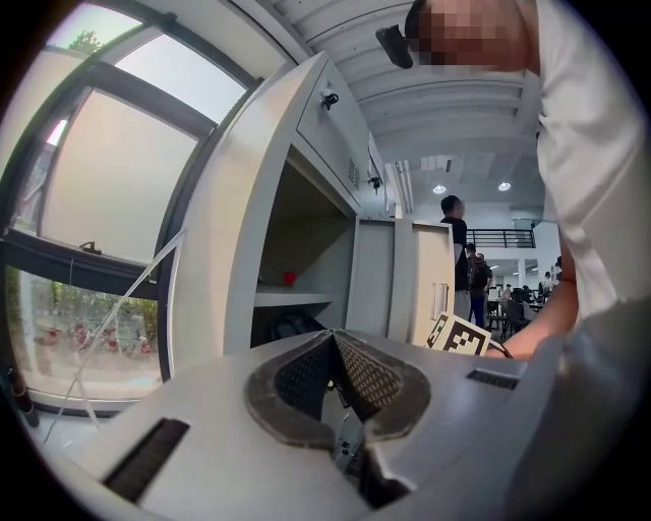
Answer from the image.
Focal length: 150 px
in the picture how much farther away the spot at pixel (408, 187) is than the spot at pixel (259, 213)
4.879 m

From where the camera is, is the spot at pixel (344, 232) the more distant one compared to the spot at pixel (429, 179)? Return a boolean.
false

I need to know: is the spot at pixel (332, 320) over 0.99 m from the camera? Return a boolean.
false

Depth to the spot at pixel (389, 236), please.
0.382 m

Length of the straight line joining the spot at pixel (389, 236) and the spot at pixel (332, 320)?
0.268 m

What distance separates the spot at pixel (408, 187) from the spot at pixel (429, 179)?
0.828 m

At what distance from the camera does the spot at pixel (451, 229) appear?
0.345 m

